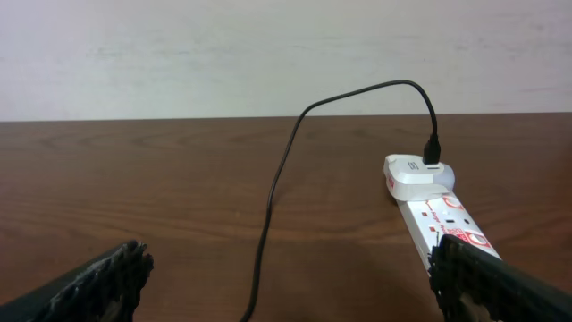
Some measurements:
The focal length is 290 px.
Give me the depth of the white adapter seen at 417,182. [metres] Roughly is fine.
Close to 0.32 metres.
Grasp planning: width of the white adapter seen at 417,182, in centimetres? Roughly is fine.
5 centimetres, roughly.
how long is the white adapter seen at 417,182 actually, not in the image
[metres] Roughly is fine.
Probably 0.07 metres.
